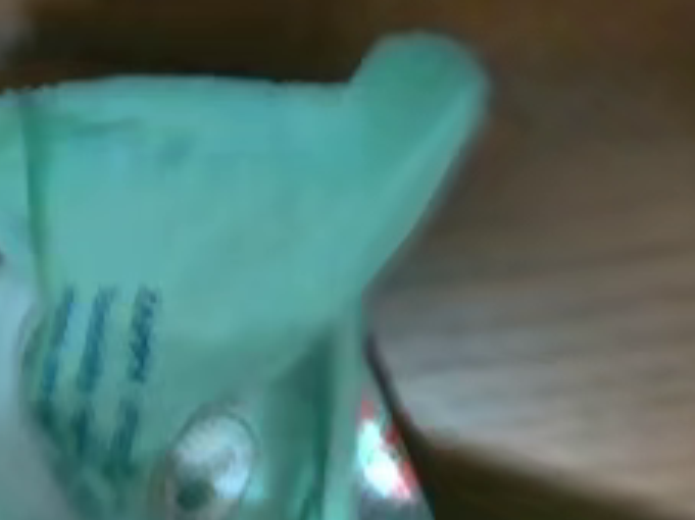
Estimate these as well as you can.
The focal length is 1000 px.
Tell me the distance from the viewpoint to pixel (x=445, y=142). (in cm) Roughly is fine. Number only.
11
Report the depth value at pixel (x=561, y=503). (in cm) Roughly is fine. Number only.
12
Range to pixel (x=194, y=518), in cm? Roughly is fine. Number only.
10
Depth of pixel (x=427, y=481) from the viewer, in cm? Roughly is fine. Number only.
12
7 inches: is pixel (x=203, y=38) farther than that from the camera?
no
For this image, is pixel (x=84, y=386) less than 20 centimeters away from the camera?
yes
